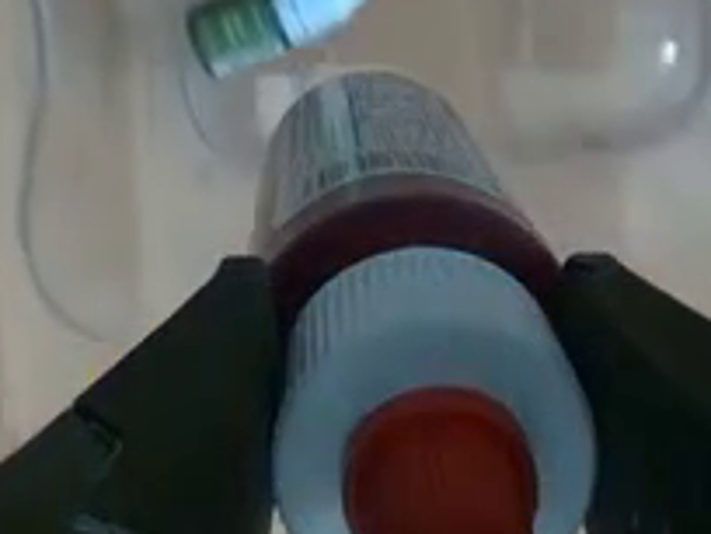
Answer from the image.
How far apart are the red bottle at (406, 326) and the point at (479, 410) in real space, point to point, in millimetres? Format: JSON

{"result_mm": 8}

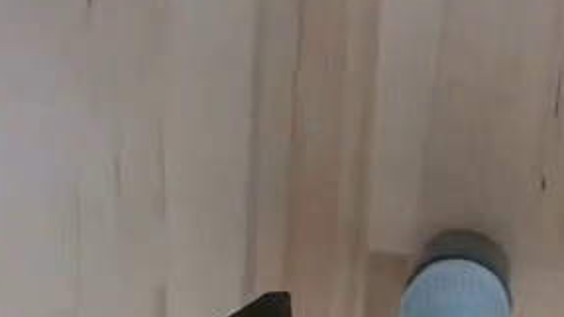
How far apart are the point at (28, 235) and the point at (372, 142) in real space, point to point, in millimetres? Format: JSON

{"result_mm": 81}

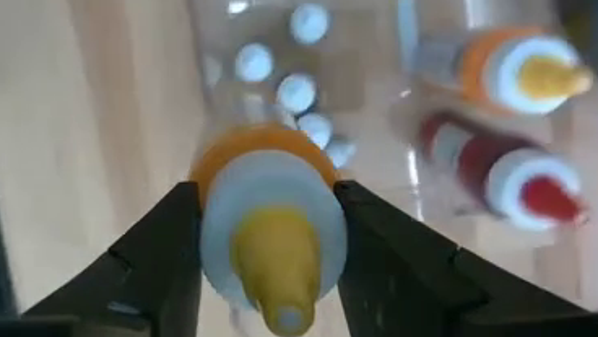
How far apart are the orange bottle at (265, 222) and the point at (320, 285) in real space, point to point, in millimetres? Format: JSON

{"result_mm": 15}

